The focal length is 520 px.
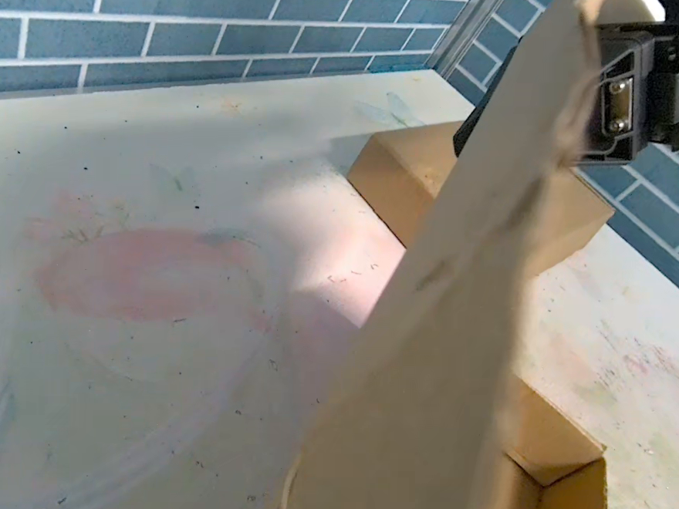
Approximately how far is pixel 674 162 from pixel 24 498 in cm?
86.0

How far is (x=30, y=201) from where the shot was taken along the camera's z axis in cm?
32.4

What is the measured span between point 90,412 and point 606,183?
31.86 inches

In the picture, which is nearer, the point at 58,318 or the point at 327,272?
the point at 58,318

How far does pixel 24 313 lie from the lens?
0.274 metres

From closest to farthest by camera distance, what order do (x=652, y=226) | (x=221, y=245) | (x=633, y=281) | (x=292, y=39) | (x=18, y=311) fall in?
(x=18, y=311) → (x=221, y=245) → (x=292, y=39) → (x=633, y=281) → (x=652, y=226)

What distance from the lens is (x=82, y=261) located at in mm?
319

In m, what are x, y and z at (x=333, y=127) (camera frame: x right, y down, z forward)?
(-0.014, -0.132, 0.611)

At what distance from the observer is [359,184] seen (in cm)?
55.1

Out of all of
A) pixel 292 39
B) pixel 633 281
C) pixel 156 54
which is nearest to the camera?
pixel 156 54

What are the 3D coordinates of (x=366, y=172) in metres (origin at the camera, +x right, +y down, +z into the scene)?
(0.019, -0.074, 0.544)

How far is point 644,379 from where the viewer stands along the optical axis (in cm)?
59.9

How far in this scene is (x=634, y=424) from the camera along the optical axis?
53.8cm

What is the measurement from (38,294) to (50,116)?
171 mm

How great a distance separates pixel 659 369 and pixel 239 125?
482 mm

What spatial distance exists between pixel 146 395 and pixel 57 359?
5.6 cm

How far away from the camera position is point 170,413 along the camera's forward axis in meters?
0.291

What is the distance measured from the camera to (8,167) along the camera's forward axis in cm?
33.0

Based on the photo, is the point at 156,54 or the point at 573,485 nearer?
the point at 573,485

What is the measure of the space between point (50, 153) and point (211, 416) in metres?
0.226

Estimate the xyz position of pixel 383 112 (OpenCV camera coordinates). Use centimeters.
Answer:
(4.5, -16.4, 69.9)

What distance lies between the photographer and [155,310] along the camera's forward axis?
12.94 inches

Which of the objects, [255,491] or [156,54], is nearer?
[255,491]
